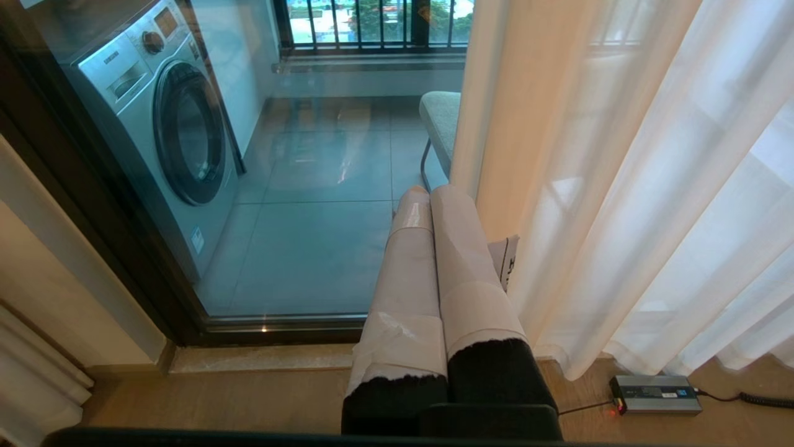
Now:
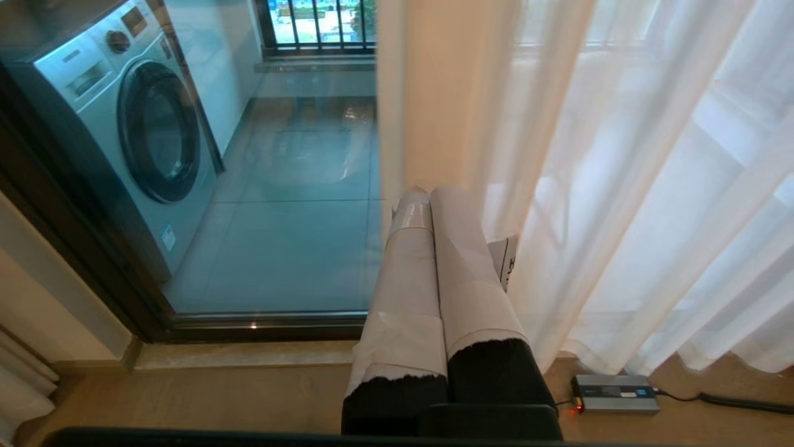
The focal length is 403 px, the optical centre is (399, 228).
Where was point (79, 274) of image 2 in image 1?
[114, 278]
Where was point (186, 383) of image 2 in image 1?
[218, 386]
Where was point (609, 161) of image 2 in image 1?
[661, 153]
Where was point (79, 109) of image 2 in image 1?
[119, 111]
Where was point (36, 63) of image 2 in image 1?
[80, 65]
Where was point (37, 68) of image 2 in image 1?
[81, 70]
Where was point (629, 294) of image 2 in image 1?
[673, 292]
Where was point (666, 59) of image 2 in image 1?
[731, 42]
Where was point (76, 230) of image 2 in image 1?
[112, 234]
